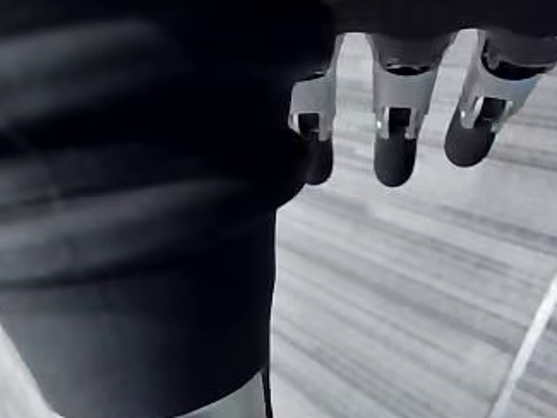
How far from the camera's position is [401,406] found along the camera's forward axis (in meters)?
0.658

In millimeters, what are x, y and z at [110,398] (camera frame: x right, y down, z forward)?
(-21, 23, 62)

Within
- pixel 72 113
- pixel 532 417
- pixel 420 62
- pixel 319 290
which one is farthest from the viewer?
pixel 319 290

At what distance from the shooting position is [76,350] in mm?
61

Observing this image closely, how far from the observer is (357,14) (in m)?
0.079

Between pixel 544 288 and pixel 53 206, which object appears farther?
pixel 544 288

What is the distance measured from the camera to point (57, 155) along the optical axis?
55 millimetres

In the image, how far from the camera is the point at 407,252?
0.721m

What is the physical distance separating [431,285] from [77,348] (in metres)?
0.663

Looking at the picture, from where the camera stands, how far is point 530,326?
56.5 cm

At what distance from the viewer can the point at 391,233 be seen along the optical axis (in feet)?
2.457

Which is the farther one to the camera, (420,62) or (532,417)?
(532,417)

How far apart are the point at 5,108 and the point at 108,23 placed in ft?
0.041

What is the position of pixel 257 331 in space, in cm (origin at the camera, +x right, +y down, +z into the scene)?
(-0.3, 1.7, 7.0)

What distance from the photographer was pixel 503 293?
60.1 centimetres

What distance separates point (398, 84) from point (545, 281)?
520 mm

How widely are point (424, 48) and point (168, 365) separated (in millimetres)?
84

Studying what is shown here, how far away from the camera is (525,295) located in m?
0.581

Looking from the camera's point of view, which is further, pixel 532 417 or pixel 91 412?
pixel 532 417

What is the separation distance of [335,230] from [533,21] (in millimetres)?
748

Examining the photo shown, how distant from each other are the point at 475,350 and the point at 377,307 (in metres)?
0.164

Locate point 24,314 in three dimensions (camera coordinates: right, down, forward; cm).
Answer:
(-3.0, 1.2, 6.1)

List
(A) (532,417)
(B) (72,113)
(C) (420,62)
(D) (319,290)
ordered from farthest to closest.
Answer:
(D) (319,290), (A) (532,417), (C) (420,62), (B) (72,113)
